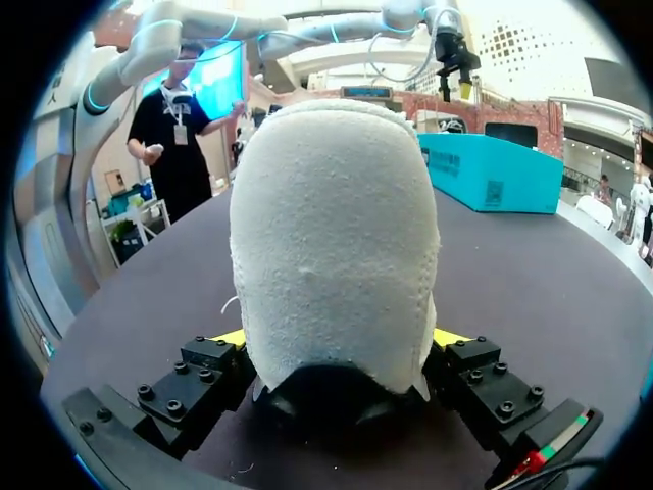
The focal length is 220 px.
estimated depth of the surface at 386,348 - 2.2 inches
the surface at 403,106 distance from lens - 211.5 inches
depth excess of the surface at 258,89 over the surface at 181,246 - 168.5 inches
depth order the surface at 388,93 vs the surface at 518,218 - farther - the surface at 388,93
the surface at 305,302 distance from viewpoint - 2.1 inches
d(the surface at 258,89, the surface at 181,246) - 262.5 inches
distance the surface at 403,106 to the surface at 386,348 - 284.0 inches
